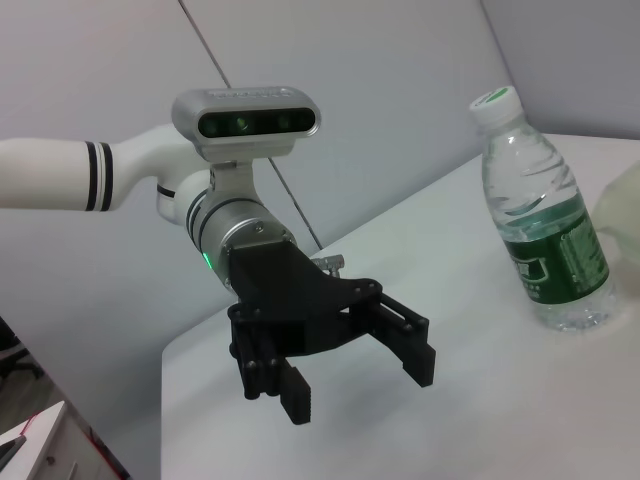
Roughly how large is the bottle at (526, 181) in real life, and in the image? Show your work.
True span: about 18.3 cm
Edges: (491, 92), (585, 328)
Span in pixels = sqrt((585 - 491)^2 + (328 - 92)^2) = 254 px
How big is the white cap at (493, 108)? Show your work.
True span: about 3.0 cm
Edges: (475, 118), (518, 97)
Span in pixels = sqrt((518 - 475)^2 + (118 - 97)^2) = 48 px
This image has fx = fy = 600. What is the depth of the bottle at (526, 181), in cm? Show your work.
Depth = focal length * true span / span in pixels = 600 * 18.3 / 254 = 43.2 cm
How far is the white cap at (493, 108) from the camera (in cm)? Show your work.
Depth = focal length * true span / span in pixels = 600 * 3.0 / 48 = 37.5 cm
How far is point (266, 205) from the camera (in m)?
0.85
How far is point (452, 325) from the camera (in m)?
0.53
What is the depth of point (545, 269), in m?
0.42
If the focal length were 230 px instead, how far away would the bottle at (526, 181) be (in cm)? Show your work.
Depth = focal length * true span / span in pixels = 230 * 18.3 / 254 = 16.6 cm
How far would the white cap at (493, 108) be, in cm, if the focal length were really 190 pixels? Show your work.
Depth = focal length * true span / span in pixels = 190 * 3.0 / 48 = 11.9 cm
